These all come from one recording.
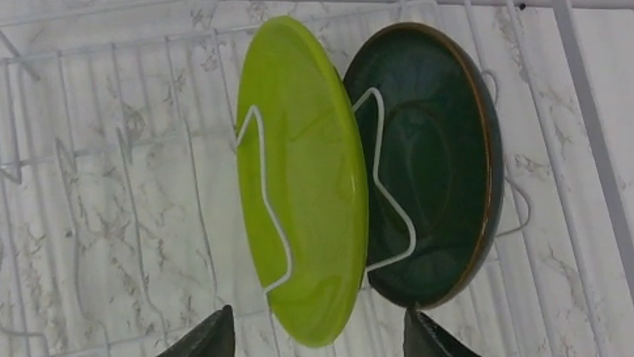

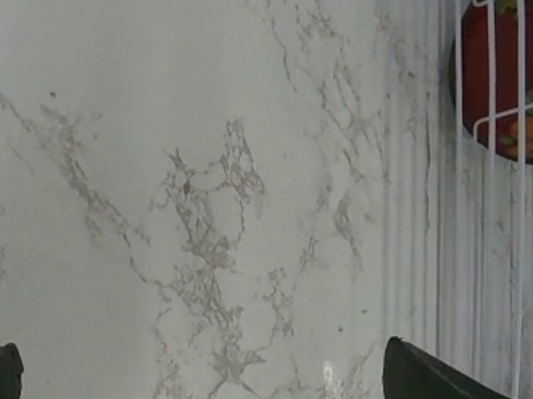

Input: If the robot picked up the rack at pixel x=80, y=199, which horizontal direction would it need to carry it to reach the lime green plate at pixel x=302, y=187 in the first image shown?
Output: Right
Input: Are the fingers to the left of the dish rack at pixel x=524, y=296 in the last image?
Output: Yes
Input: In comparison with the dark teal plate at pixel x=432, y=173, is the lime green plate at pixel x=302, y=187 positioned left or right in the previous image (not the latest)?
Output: Left
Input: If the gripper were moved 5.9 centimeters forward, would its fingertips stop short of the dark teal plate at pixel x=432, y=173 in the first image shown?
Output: Yes
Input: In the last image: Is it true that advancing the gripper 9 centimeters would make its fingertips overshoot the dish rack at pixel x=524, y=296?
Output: No
